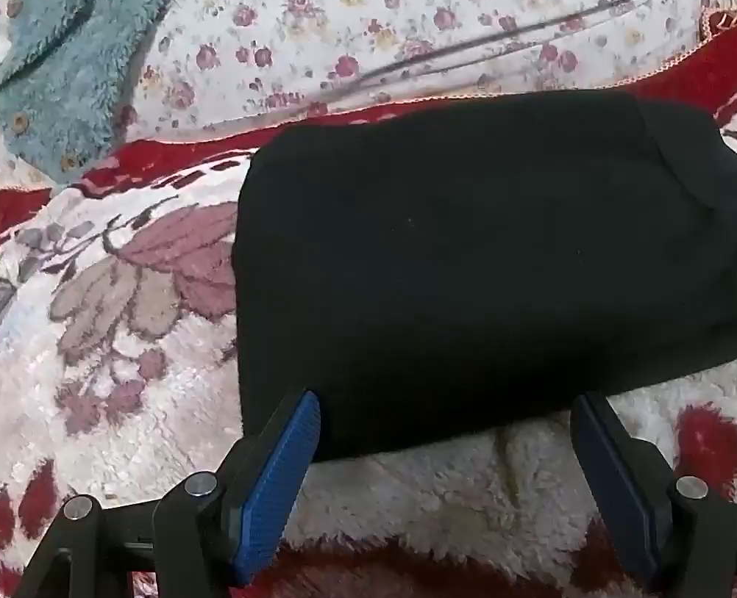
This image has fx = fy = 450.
Q1. From where the camera stands, is the point at (416, 87) or the point at (526, 452) closer?
a) the point at (526, 452) b) the point at (416, 87)
A1. a

Q2. Tell me if the point at (429, 344) is beyond 0.3 meters from the camera.
a) Yes b) No
A2. b

Q3. The point at (429, 344) to the point at (416, 87), how far?
a) 0.39 meters b) 0.22 meters
A3. a

Q4. What is the Euclidean distance between the point at (621, 126) and the point at (583, 68)?
a) 0.70 meters b) 0.34 meters
A4. b

Q5. Does the point at (583, 68) lie farther from the camera than the point at (621, 126)?
a) Yes b) No
A5. a

Q6. the point at (327, 42) or the point at (576, 514) nearer to camera
a) the point at (327, 42) b) the point at (576, 514)
A6. b

